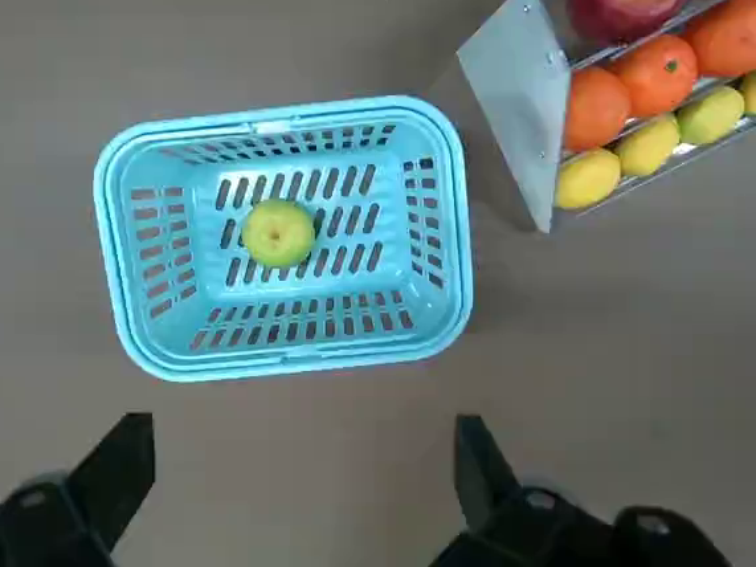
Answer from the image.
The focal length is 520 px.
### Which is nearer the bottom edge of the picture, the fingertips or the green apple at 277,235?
the fingertips

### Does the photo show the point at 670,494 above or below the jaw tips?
below

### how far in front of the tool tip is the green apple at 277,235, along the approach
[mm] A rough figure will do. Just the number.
410

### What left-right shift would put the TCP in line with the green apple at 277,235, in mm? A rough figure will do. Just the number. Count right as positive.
-61

